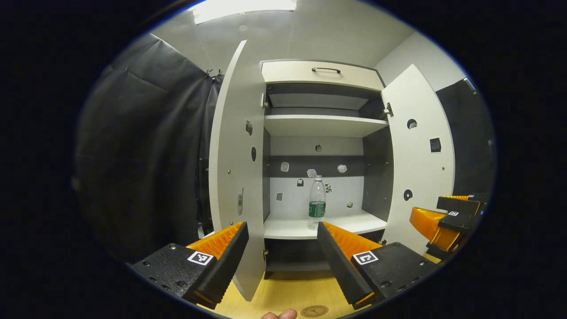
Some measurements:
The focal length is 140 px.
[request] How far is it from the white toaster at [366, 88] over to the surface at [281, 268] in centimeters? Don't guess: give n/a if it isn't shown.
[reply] n/a
[request] Find a cabinet. Give the pixel, then the depth in centimeters. Don't guess: give n/a if it isn't shown.
[reply] [322, 73], 42.9 cm
[request] Where along the depth axis is the surface at [236, 126], counting from the camera in centimeters?
[reply] 22.9 cm
